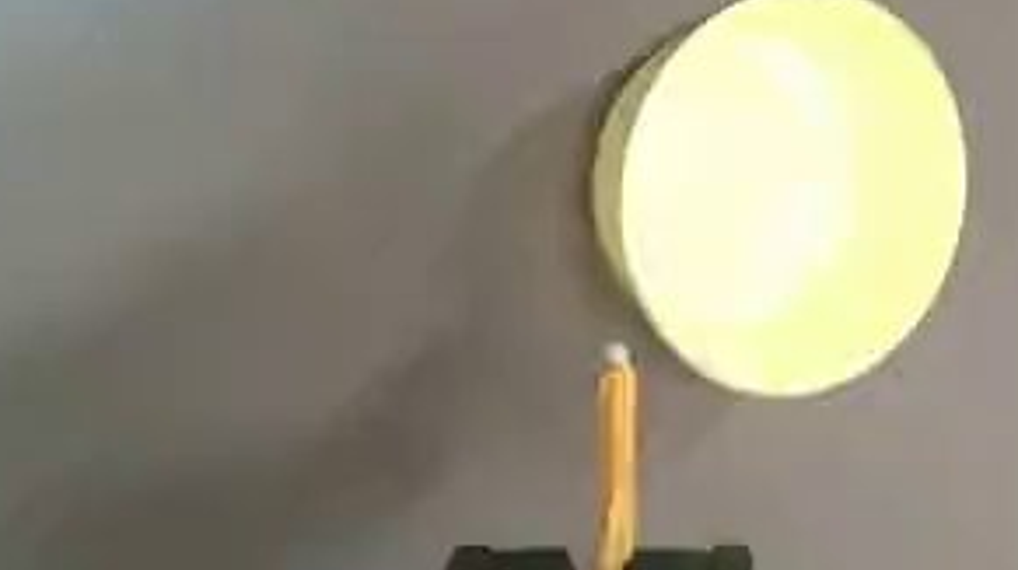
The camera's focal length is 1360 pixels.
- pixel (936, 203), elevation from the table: 4.0 centimetres.
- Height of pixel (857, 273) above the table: 2.1 centimetres.
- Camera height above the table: 37.1 centimetres.
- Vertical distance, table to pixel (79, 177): 0.0 centimetres.
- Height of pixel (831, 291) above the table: 1.7 centimetres.
